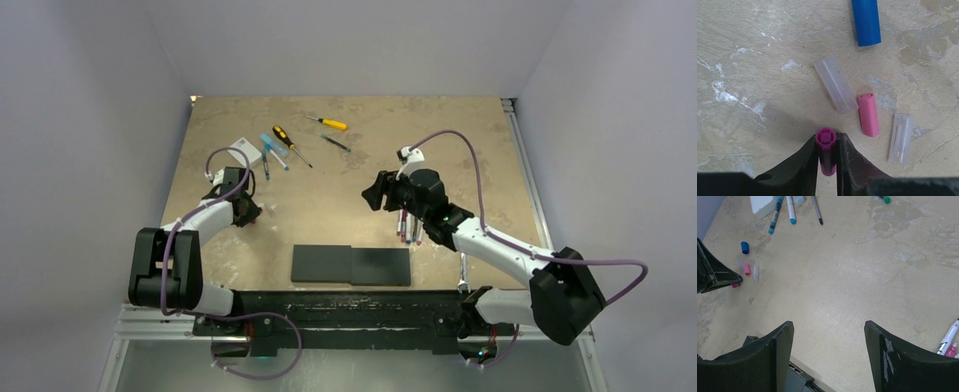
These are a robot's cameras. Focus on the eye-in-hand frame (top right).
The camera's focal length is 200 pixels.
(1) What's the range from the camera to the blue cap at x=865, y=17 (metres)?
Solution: 0.116 metres.
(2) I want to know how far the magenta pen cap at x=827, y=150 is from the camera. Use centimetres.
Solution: Looks like 12.1 centimetres.
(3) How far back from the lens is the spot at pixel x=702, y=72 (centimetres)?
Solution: 13.1 centimetres or so.
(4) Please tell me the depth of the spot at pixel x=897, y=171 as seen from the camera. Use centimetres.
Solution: Its depth is about 16.7 centimetres.
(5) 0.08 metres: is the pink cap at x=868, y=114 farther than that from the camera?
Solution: yes
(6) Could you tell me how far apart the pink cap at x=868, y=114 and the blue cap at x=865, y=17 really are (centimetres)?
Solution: Roughly 6.4 centimetres in a straight line.
